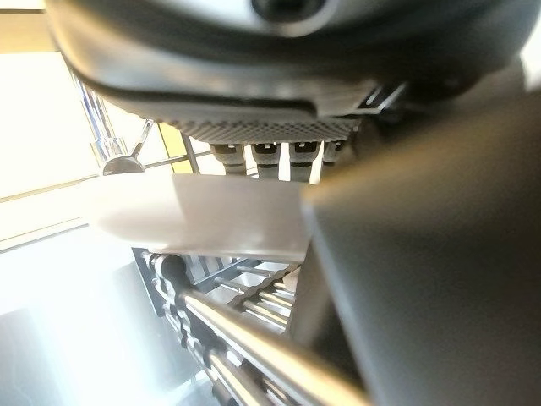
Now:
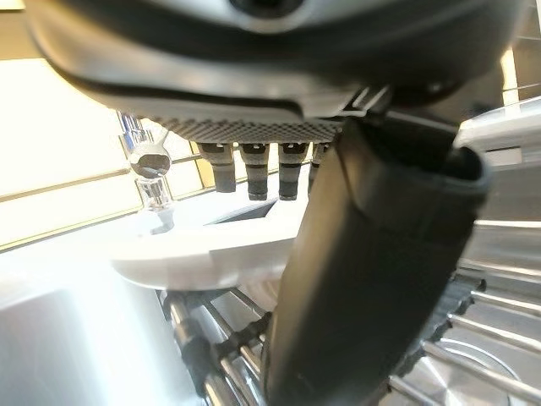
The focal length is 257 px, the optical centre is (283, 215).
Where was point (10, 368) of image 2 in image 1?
out of view
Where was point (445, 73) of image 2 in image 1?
on the gripper
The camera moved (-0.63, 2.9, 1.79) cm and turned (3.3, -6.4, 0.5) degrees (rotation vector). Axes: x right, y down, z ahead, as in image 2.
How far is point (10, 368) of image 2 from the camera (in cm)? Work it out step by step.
Same point in image 1: out of view, so can't triangulate
Estimated depth: about 24.4 cm
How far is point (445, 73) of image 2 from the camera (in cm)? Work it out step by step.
Same point in image 1: it moves with the camera, so can't triangulate
Estimated depth: about 4.8 cm
